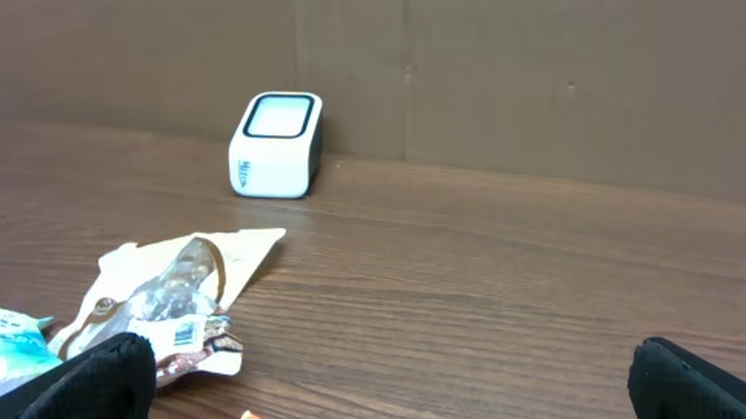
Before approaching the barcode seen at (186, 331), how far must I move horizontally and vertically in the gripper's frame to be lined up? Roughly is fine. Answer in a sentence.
Move the gripper 0.13 m to the left and 0.15 m down.
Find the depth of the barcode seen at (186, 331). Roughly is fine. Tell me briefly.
That's 0.31 m.
